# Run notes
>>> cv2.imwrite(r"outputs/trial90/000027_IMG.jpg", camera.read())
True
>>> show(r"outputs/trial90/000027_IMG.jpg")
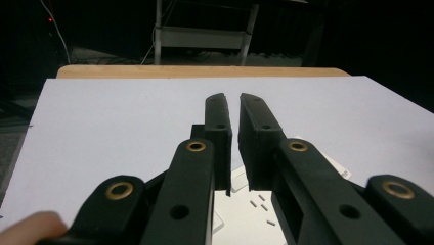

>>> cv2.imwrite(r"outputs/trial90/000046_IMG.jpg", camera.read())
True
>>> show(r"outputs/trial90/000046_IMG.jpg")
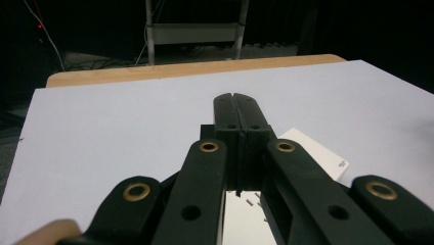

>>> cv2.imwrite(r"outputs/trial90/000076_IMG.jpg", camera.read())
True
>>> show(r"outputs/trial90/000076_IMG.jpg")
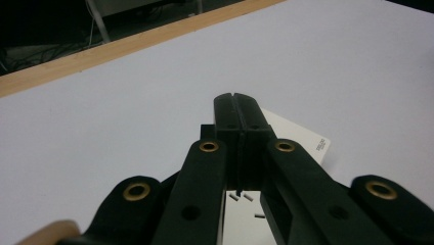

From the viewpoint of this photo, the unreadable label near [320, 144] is 0.206 m away.
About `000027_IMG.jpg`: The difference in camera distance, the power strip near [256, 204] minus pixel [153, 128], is -0.105 m.
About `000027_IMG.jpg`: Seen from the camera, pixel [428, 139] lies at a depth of 0.444 m.
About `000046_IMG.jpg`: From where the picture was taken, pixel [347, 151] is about 0.333 m away.
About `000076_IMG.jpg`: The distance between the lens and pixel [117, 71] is 0.345 m.
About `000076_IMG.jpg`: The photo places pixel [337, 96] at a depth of 0.287 m.
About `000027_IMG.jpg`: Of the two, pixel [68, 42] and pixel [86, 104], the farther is pixel [68, 42].
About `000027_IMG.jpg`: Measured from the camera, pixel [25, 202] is 0.205 m away.
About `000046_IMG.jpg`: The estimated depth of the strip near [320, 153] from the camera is 0.286 m.
